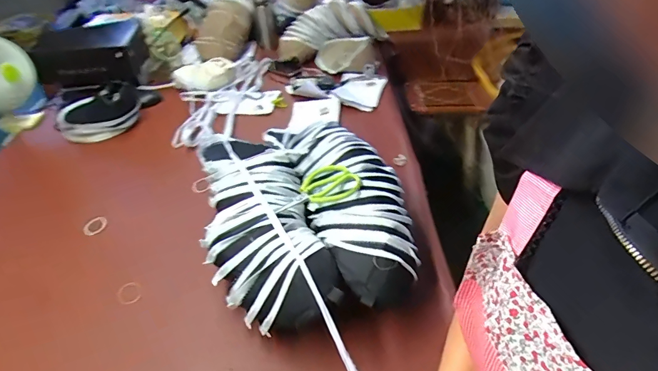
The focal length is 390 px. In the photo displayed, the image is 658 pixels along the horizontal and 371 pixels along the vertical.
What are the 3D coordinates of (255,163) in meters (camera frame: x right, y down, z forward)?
(-0.147, -0.043, 0.776)

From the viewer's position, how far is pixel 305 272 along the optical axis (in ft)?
1.922

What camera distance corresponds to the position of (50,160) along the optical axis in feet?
3.648

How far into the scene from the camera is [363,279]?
2.046 ft

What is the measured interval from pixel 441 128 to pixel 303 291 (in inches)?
45.96

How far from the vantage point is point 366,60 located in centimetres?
129.5

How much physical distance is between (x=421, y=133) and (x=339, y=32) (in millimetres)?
500

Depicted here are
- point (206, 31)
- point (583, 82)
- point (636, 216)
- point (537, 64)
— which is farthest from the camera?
point (206, 31)

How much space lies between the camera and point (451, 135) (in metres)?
1.570

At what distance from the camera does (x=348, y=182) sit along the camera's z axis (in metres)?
0.729

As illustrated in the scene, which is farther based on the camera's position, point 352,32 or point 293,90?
point 352,32

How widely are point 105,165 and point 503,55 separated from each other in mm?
1555

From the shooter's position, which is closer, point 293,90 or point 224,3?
point 293,90

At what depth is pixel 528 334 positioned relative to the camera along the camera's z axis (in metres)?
0.246

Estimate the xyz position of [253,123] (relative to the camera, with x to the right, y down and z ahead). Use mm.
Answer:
(-223, -182, 1151)

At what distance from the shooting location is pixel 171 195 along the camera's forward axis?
51.45 inches

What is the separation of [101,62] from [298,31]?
2.309ft

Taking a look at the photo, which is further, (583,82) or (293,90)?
(293,90)

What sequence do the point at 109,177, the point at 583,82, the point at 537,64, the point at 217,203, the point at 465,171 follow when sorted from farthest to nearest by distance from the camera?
the point at 465,171
the point at 109,177
the point at 217,203
the point at 537,64
the point at 583,82

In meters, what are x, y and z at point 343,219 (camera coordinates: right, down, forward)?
(0.025, 0.059, 0.685)

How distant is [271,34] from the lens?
4.869 feet

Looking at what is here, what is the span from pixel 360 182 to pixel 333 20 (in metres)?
0.874

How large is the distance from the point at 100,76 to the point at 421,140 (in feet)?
4.053
